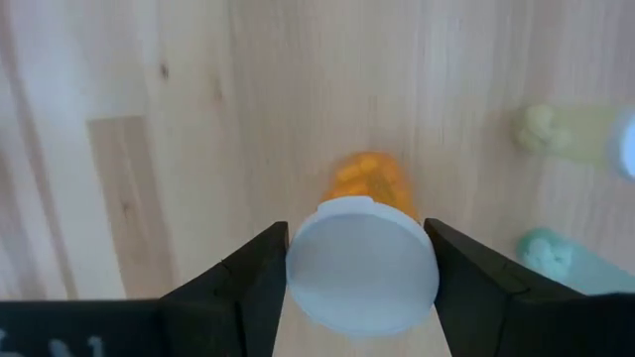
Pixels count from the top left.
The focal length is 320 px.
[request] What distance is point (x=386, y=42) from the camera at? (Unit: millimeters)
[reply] 143 mm
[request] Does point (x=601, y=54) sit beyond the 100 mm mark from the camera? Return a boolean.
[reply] true
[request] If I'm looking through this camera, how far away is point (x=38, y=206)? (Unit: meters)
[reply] 0.217 m
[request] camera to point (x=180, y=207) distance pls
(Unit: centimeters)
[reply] 21.3 cm
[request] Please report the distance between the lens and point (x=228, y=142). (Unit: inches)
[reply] 7.9 in
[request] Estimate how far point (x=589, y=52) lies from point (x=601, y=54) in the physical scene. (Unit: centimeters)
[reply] 0.5 cm
